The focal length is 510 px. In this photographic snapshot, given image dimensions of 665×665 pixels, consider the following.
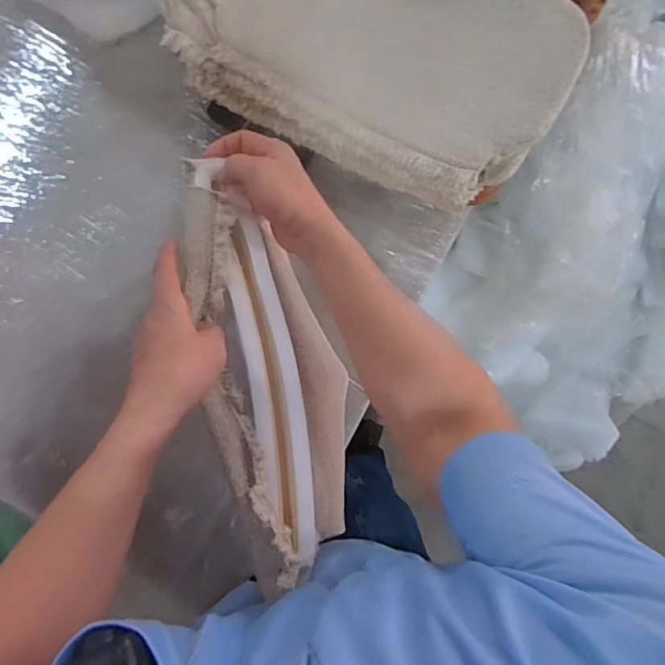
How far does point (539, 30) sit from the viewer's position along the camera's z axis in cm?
60.2

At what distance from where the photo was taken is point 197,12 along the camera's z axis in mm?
602

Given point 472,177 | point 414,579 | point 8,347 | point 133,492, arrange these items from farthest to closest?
point 8,347 > point 472,177 > point 133,492 > point 414,579

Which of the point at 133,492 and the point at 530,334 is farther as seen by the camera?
the point at 530,334

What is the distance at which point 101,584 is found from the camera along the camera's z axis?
0.373 m

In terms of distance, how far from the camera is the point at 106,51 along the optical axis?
719 mm

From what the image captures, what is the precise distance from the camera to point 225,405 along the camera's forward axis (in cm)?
47.4

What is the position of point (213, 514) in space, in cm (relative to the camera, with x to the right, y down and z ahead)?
(-15.6, 23.9, 66.4)

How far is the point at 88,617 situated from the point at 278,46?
605 mm

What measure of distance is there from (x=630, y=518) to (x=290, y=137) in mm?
1327

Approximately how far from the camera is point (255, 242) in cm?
49.4

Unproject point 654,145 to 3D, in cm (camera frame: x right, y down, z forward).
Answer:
(49.6, -28.9, 77.9)

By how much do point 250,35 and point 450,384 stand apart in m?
0.479

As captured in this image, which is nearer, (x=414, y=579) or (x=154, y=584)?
(x=414, y=579)

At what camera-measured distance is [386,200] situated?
2.364 ft

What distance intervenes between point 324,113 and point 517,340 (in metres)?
0.518

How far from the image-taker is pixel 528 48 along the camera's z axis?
599 mm

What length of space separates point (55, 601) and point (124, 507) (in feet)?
0.234

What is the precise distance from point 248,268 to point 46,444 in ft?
1.309

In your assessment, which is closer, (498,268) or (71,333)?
(71,333)

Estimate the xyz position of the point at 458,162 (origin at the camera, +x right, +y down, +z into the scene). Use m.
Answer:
(0.147, -0.199, 0.589)

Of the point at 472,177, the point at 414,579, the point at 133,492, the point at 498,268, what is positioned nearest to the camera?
the point at 414,579

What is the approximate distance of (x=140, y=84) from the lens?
734 mm
